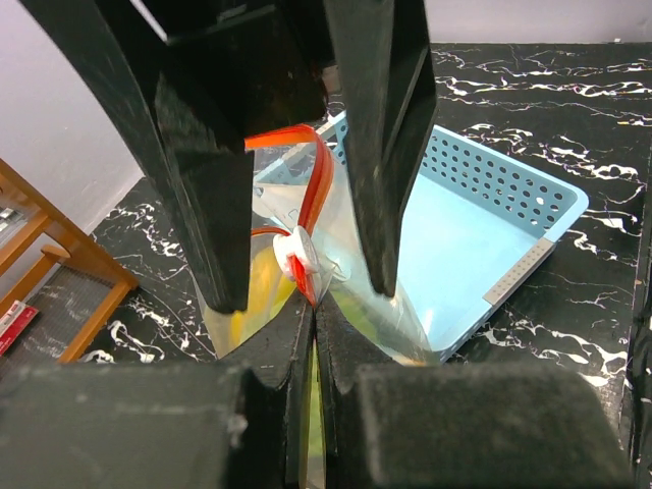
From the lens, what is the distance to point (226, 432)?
3.2 cm

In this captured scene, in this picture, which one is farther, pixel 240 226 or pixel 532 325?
pixel 532 325

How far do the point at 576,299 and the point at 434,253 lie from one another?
0.142 metres

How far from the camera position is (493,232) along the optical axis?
443 mm

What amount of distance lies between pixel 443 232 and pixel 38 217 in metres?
0.434

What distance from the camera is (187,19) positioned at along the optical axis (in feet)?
0.365

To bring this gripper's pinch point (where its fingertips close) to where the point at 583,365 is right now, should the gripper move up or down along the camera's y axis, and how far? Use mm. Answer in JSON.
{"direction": "down", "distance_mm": 84}

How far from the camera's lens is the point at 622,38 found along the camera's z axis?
61.3cm

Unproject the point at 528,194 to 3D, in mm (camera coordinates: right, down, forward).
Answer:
(211, -54, 400)

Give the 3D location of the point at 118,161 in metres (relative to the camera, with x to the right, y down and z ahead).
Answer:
(-0.336, -0.144, 0.667)

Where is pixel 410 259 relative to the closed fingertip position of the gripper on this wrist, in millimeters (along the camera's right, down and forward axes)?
(105, -5, 301)

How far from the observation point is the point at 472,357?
372mm

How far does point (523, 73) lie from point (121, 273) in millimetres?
636

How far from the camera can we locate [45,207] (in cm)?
39.7

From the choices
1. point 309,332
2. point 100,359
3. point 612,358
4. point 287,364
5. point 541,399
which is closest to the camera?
point 541,399

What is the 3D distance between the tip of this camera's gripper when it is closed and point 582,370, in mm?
313

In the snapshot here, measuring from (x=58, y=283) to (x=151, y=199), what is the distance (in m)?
0.182

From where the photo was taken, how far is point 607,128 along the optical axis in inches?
19.48

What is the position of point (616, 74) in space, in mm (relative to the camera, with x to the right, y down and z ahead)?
(413, -239, 547)

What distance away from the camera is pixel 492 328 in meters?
0.383

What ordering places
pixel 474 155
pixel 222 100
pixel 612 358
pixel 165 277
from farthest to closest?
1. pixel 165 277
2. pixel 474 155
3. pixel 612 358
4. pixel 222 100

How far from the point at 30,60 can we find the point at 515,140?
0.659 metres

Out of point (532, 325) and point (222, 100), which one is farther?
point (532, 325)

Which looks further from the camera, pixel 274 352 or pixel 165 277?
pixel 165 277

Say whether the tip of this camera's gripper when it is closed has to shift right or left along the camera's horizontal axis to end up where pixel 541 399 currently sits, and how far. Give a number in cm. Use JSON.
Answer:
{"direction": "right", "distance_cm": 2.0}

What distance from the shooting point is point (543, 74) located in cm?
58.5

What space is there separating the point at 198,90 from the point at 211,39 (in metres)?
0.016
